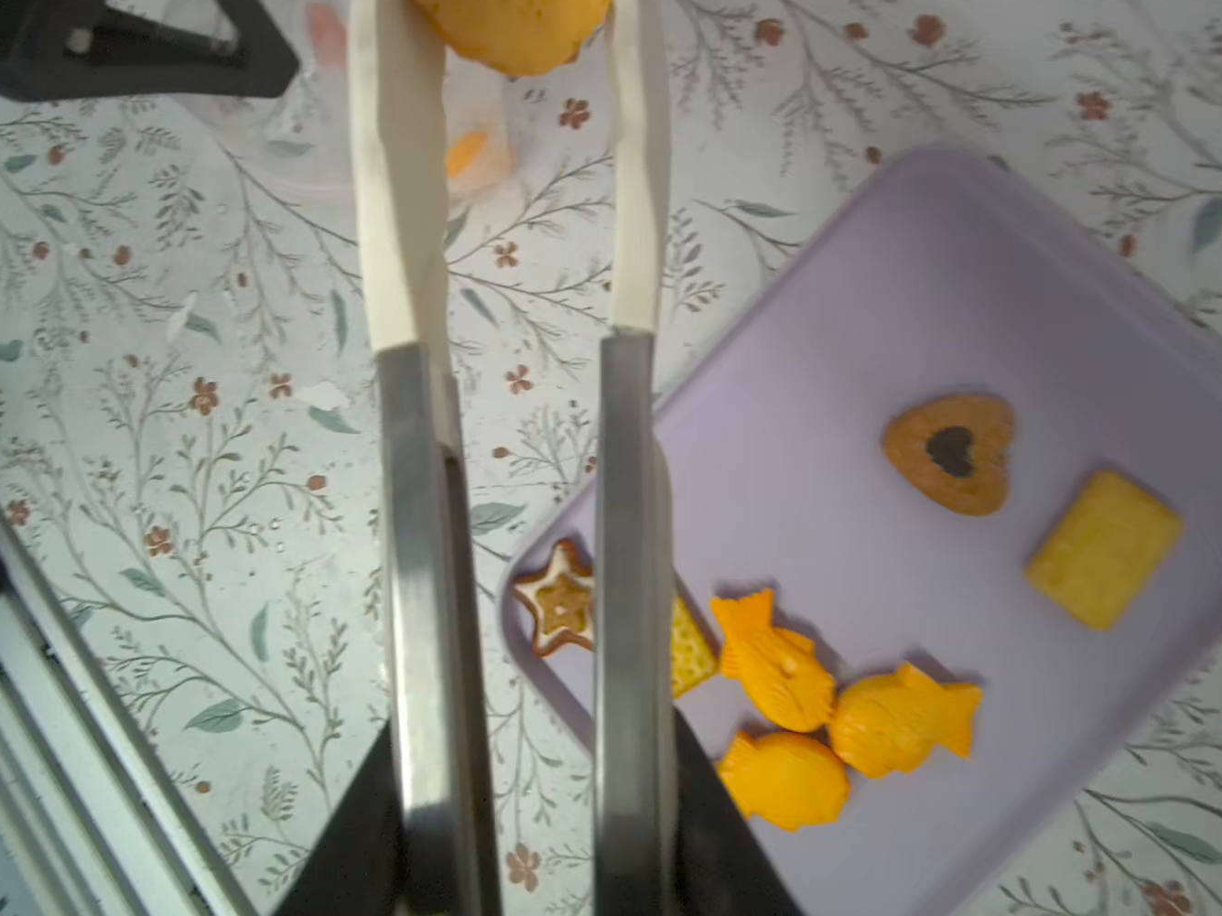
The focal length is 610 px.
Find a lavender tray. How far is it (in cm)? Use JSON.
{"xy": [951, 287], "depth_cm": 28.9}
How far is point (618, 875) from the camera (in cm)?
6.3
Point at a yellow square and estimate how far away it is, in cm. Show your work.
Position in the image: (1104, 551)
Edge pixels: (1063, 606), (1146, 492)
Size in pixels = √((1146 − 1063)² + (606 − 492)²) = 141 px
Physical size ≈ 5.7 cm
Depth = focal length × physical size / size in pixels = 610 × 5.7 / 141 = 24.7 cm
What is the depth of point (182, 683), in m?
0.328
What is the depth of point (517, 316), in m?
0.323
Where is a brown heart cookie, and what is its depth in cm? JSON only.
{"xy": [945, 444], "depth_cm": 27.2}
